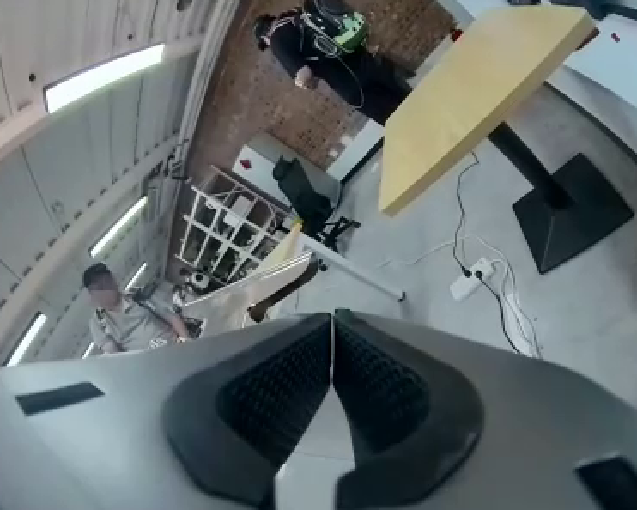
What's the range from the camera to point x=447, y=184? Round it. Answer in a sentence.
=> Along the camera's viewing axis, point x=447, y=184 is 1.5 meters out.
Point x=279, y=143 to point x=337, y=160, how far? Round it. Answer in a sentence.
=> The direct distance between point x=279, y=143 and point x=337, y=160 works out to 0.8 meters.
How far off is point x=409, y=26 from whoever took this picture? Round it. Answer in a sentence.
=> The distance from the camera to point x=409, y=26 comes out to 1.6 meters.
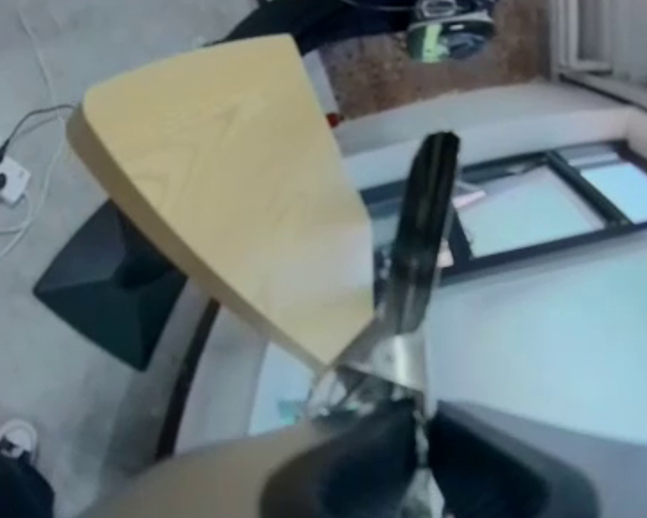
What's the range from the camera to point x=447, y=389? Round it. Answer in a sentence.
=> Along the camera's viewing axis, point x=447, y=389 is 0.7 meters out.
Point x=538, y=42 to point x=594, y=60, how far? Round it. Answer in a sentence.
=> The direct distance between point x=538, y=42 and point x=594, y=60 works out to 0.5 meters.
How far off is point x=380, y=81 from whoever took this picture? Round it. Answer in a sentence.
=> The distance from the camera to point x=380, y=81 comes out to 2.1 meters.
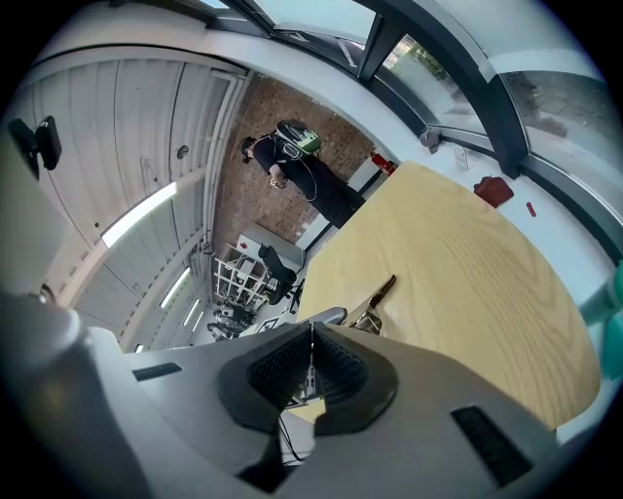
What's the range from the camera to point x=340, y=224? Round it. Answer in a sentence.
=> Along the camera's viewing axis, point x=340, y=224 is 1.6 meters out.
Point x=272, y=157 to point x=236, y=158, how far? Round it. Answer in a sentence.
=> The direct distance between point x=272, y=157 and point x=236, y=158 works out to 1.7 meters.
How far off is point x=257, y=250 from whoever took this picture? Round it. Answer in a sentence.
=> The distance from the camera to point x=257, y=250 comes out to 3.2 meters.
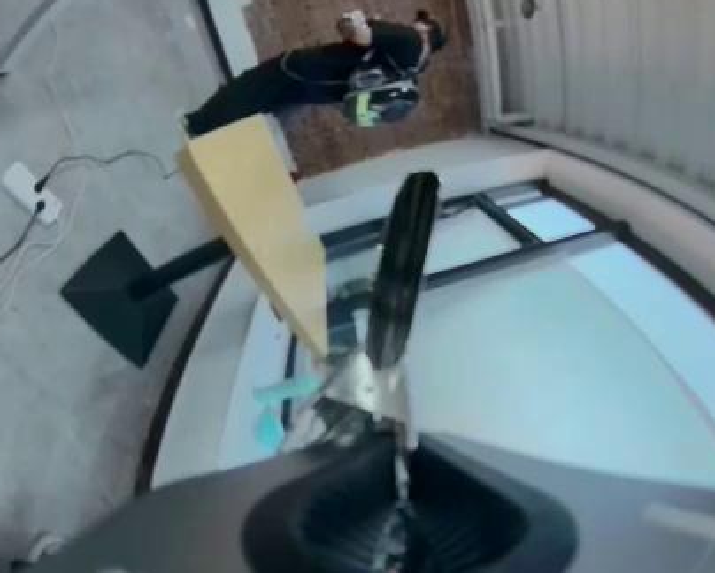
What's the range from the camera to point x=234, y=434? Round it. Answer in a sentence.
=> Along the camera's viewing axis, point x=234, y=434 is 0.8 meters out.
Point x=568, y=421 to point x=331, y=230, how far? Round it. Answer in a sentence.
=> The direct distance between point x=568, y=421 and point x=331, y=230 works out to 1.5 meters.
How far off is point x=331, y=230 from whoever took this picture? Round it. Answer in a sentence.
=> The distance from the camera to point x=331, y=230 comes out to 1.7 meters.
